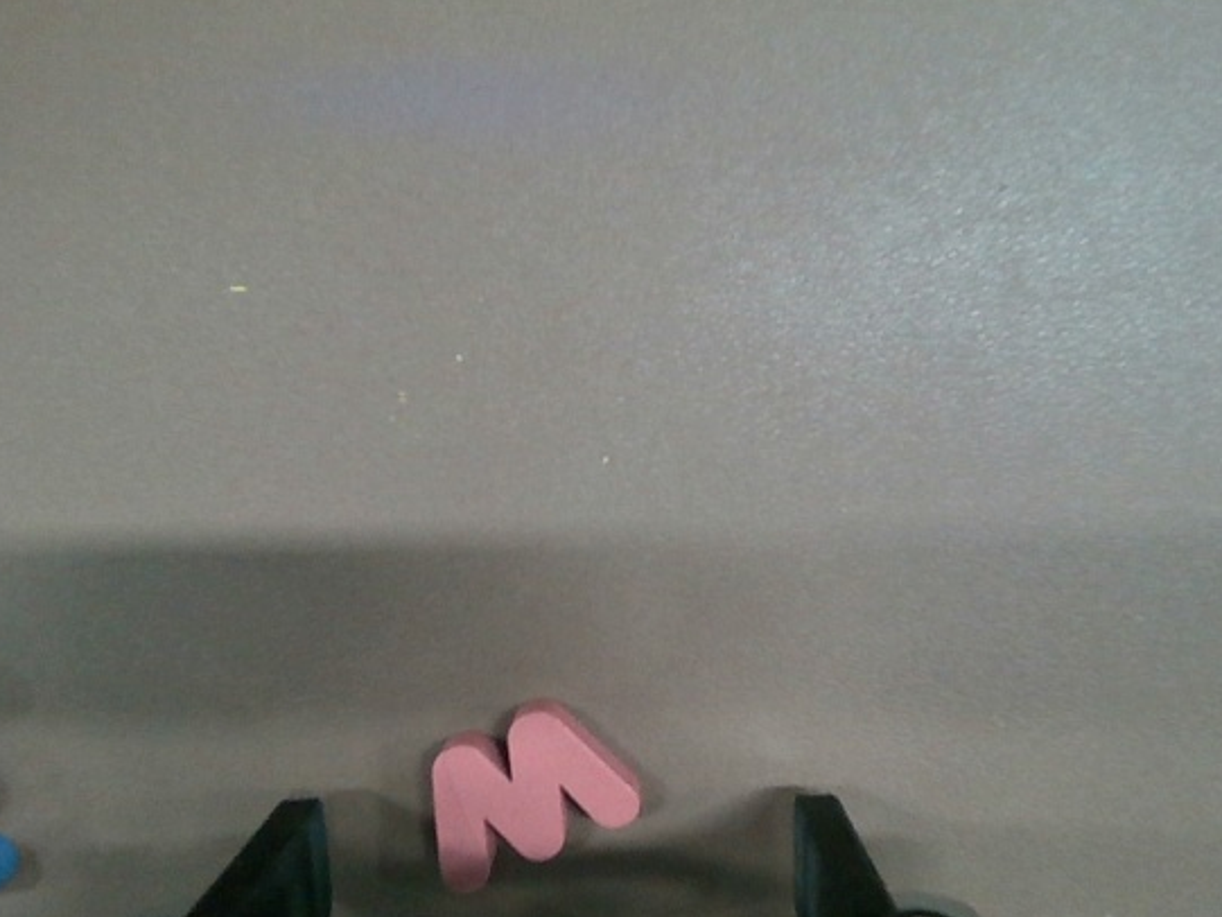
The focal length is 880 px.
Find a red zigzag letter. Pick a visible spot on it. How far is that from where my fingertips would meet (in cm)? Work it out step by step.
Where the fingertips would meet: at (561, 816), depth: about 16.4 cm
Red zigzag letter: at (556, 760), depth: about 14.7 cm
Ahead = object depth - fingertip depth = 14.7 - 16.4 = -1.7 cm
Right of the fingertips: about 0.0 cm
Down from the fingertips: about -1.6 cm
Straight-line distance = sqrt(ahead^2 + right^2 + down^2) = sqrt((-1.7)^2 + 0.0^2 + (-1.6)^2) = 2.3 cm
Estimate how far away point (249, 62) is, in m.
0.147
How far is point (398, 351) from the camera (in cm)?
15.0
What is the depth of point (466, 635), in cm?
15.3
